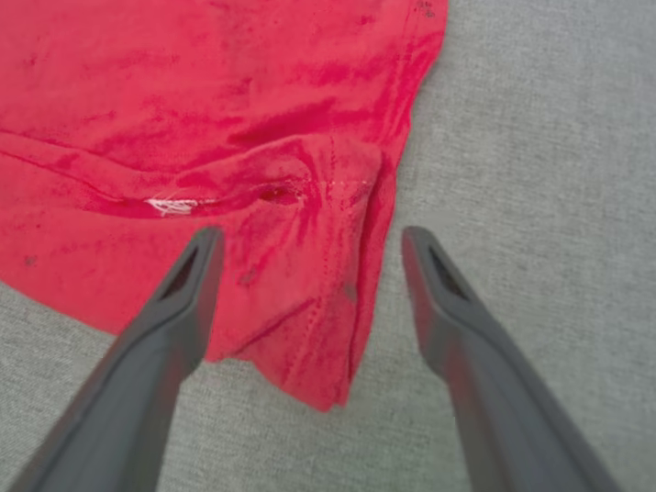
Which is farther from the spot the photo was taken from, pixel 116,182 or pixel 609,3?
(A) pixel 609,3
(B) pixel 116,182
(A) pixel 609,3
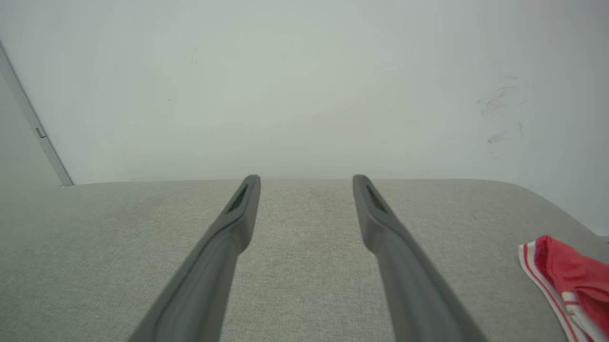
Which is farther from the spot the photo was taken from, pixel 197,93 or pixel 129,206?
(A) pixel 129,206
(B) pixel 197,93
(B) pixel 197,93
